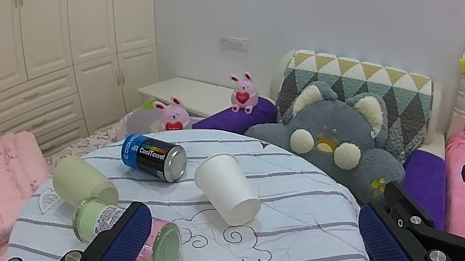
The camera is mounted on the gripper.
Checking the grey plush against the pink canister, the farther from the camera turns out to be the grey plush.
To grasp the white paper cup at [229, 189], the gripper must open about 2.3 inches.
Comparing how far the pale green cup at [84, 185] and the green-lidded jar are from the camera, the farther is the pale green cup.
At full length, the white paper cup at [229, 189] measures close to 4.2 inches.
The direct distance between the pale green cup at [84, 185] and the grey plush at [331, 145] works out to 30.0 inches.
